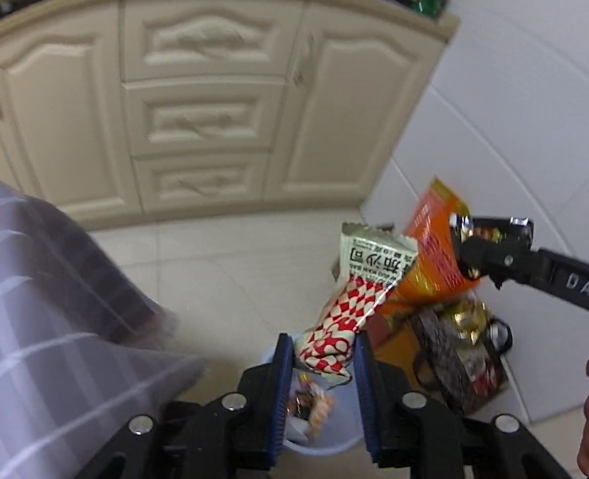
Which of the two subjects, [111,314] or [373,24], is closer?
[111,314]

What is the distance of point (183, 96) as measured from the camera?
0.67 metres

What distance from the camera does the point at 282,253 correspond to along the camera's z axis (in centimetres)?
104.4

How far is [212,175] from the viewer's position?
2.959 feet

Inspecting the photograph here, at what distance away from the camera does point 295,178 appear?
1007 millimetres

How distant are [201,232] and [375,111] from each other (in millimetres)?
680

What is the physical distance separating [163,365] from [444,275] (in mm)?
723

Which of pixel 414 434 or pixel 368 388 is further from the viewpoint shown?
pixel 368 388

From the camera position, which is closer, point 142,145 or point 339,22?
point 339,22

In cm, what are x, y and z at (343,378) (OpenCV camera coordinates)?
(1.9, 5.5, 11.3)

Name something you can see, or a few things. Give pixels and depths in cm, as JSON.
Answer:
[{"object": "black wrapper", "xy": [489, 230], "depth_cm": 18.7}, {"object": "pale blue trash bin", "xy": [324, 438], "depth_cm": 62.8}, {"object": "red-and-white checked snack wrapper", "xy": [358, 300], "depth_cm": 11.8}]

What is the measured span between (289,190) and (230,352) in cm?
55.7

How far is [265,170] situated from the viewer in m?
0.94

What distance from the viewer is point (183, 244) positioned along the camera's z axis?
0.98 m

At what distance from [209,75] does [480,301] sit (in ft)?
2.88

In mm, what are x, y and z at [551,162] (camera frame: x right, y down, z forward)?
(521, -174, 463)

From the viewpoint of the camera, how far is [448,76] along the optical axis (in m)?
0.70

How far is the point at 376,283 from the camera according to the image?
11.8cm
